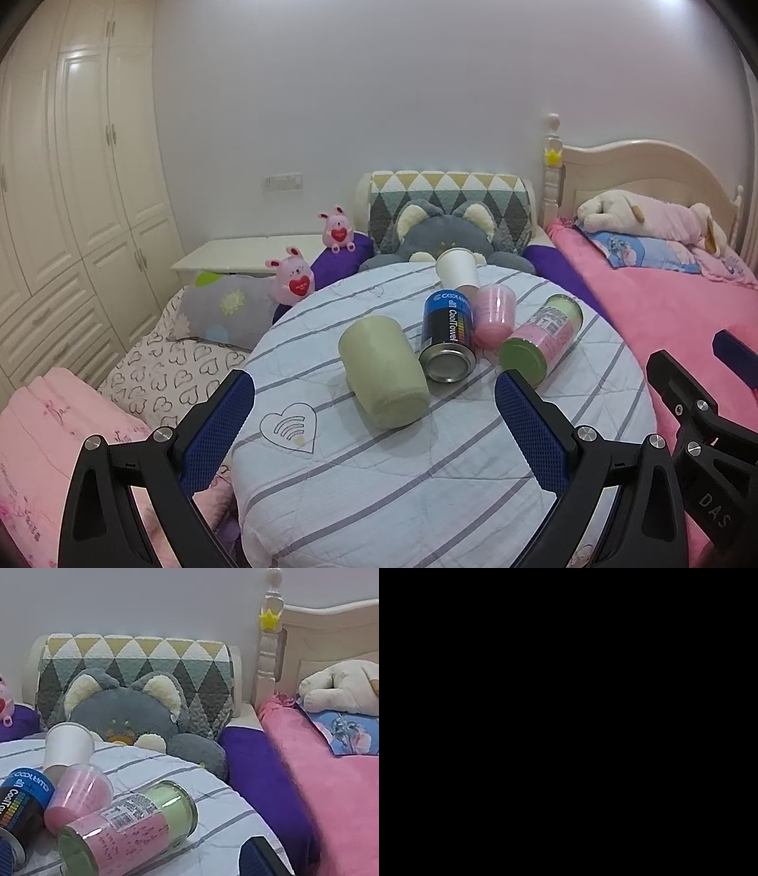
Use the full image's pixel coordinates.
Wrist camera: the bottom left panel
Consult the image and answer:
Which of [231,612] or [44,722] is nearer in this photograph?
[44,722]

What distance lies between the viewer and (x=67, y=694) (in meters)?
1.062

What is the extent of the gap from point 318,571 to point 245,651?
0.433 metres

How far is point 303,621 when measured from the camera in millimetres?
1228

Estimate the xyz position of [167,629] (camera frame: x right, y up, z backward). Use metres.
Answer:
(-0.074, 0.340, -1.271)

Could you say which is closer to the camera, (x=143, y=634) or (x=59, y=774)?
(x=59, y=774)

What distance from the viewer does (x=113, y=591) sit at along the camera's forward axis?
1.211 meters

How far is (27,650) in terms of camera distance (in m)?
1.278

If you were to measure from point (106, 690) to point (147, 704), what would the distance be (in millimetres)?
132

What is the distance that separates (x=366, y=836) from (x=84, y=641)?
1047 millimetres

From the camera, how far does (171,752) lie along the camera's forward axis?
98.4 centimetres

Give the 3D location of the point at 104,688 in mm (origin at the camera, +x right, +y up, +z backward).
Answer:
(-256, 103, -1050)

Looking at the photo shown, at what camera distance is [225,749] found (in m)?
0.992

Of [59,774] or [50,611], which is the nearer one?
[59,774]

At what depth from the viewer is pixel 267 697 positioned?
1.326m

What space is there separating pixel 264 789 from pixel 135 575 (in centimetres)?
86.5

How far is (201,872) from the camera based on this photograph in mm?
332
